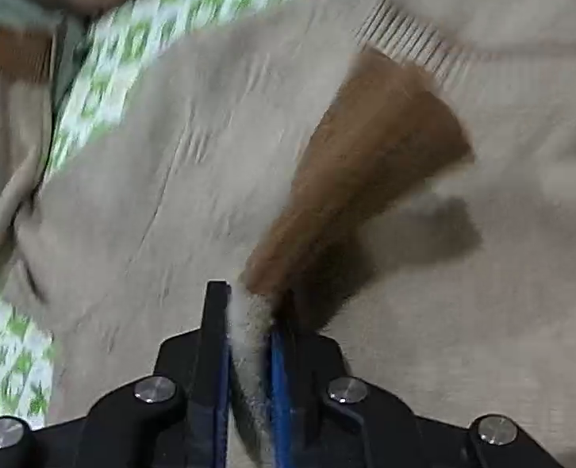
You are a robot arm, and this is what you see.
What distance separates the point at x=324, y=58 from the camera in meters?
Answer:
0.225 meters
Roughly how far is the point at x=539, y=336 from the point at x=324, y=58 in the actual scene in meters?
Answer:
0.162 meters
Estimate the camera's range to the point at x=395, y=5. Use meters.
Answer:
0.207 meters
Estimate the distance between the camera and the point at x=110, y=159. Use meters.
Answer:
0.306 meters
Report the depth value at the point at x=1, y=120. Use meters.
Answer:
0.397 meters
